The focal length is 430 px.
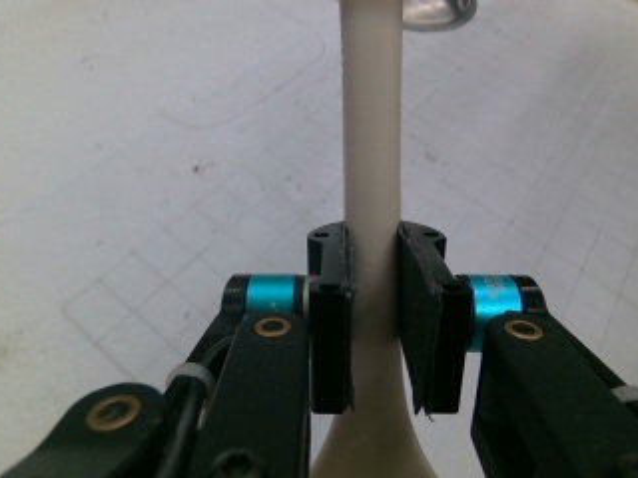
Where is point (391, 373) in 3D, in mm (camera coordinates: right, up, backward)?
(17, -32, -101)

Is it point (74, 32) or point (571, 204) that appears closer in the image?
point (571, 204)

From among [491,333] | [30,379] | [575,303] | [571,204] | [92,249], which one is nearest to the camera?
[491,333]

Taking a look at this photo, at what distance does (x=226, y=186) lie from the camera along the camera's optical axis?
0.803 ft

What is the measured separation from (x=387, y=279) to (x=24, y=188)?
214 mm

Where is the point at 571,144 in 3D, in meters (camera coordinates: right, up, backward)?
(0.185, 0.069, -0.310)

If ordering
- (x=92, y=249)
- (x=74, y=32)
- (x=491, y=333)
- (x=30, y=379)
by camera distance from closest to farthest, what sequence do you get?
(x=491, y=333) < (x=30, y=379) < (x=92, y=249) < (x=74, y=32)

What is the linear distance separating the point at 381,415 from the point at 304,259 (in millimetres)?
131

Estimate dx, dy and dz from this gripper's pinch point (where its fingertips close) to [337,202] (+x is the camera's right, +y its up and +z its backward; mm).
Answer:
(-2, 29, -137)

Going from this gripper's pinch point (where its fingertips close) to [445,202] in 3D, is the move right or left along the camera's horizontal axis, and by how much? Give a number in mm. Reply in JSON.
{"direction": "right", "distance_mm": 64}

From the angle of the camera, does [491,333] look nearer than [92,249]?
Yes

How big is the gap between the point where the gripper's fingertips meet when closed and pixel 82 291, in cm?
15.1

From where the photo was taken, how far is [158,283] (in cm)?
20.8

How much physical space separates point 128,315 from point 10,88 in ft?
0.563

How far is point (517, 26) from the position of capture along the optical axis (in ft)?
1.287

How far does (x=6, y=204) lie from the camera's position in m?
0.220

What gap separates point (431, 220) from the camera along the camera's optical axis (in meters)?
0.253

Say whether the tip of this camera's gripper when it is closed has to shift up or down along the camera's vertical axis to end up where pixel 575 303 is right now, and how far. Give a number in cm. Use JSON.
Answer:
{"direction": "down", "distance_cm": 2.8}

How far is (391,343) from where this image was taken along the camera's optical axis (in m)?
0.102

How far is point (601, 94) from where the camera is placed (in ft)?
1.160

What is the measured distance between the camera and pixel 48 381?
17.9 cm

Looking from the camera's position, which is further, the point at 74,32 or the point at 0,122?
the point at 74,32

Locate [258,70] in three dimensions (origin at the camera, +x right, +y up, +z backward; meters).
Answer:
(-0.042, 0.118, -0.304)

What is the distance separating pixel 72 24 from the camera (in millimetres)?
303

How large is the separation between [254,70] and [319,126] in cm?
6.7

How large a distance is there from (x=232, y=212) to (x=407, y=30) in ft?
0.773

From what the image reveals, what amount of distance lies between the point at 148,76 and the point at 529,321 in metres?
0.287
